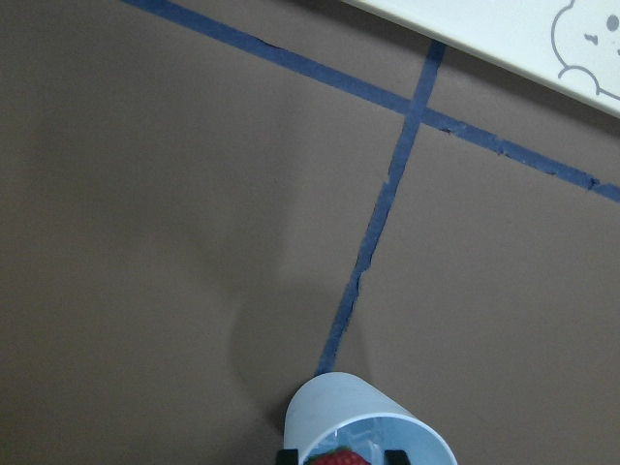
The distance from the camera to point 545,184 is 28.3 cm.
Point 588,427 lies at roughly 29.4 cm from the camera.
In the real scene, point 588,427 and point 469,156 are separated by 19.5 cm, point to point.
